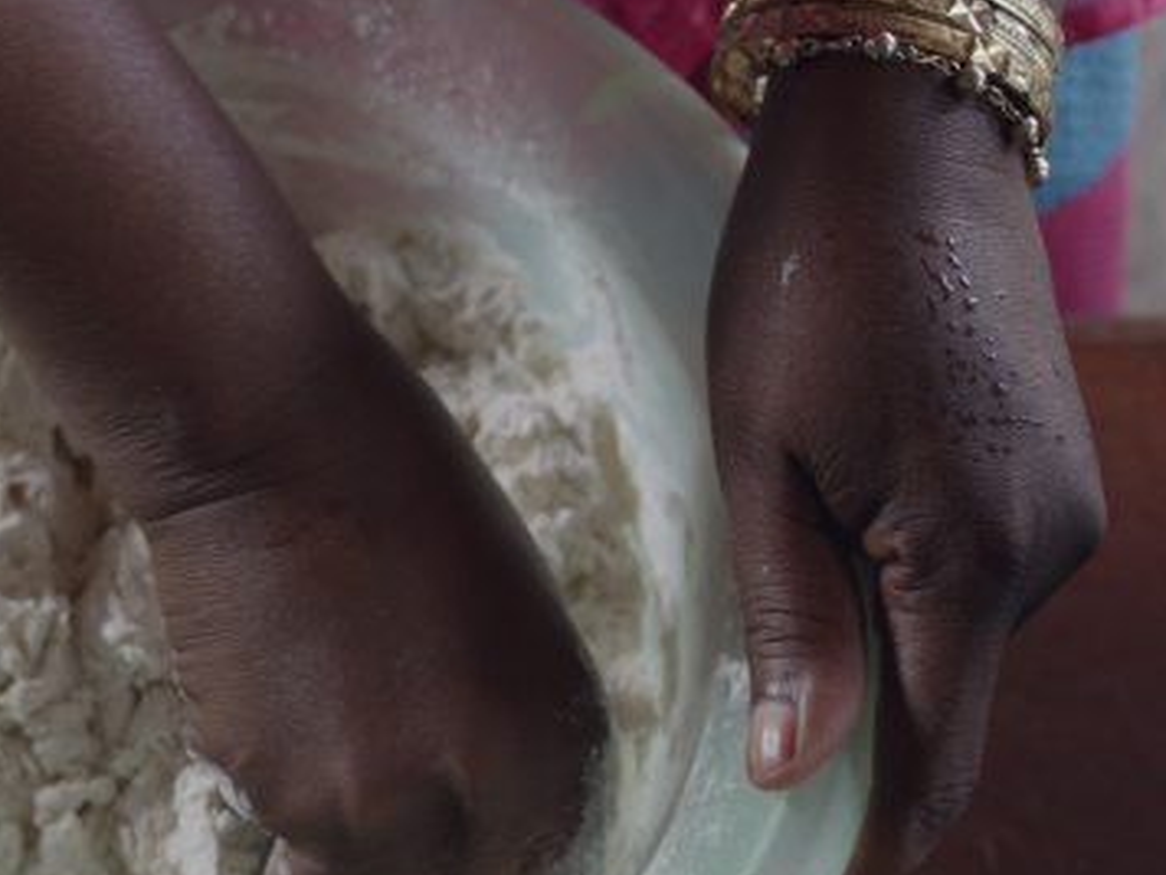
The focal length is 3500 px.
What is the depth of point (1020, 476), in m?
0.667
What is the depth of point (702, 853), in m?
0.661
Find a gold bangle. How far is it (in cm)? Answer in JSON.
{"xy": [892, 24], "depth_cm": 68.6}
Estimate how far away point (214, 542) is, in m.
0.686
